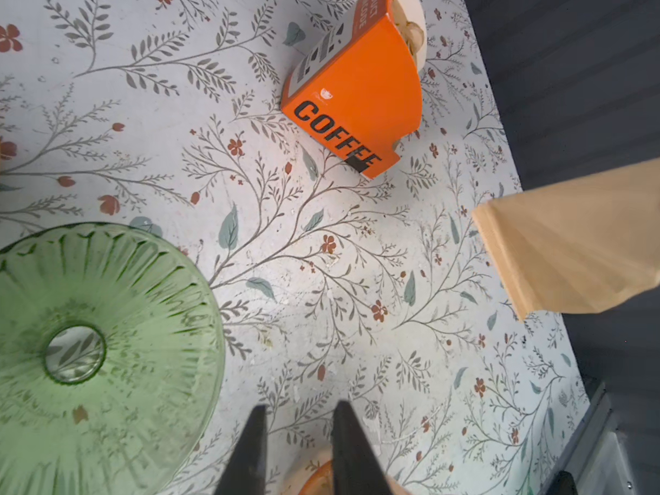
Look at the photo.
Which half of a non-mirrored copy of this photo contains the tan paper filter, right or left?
right

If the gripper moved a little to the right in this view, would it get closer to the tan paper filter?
yes

